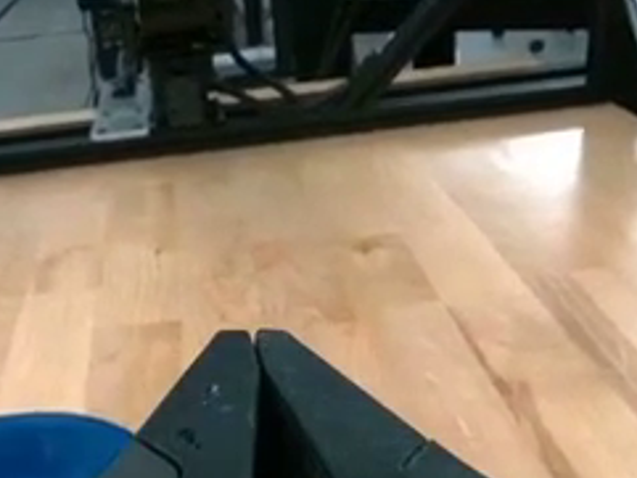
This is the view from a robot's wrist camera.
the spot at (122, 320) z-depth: 0.48 m
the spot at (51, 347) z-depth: 0.46 m
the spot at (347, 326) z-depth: 0.47 m
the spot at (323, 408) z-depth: 0.08 m
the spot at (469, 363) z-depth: 0.43 m
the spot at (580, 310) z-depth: 0.47 m
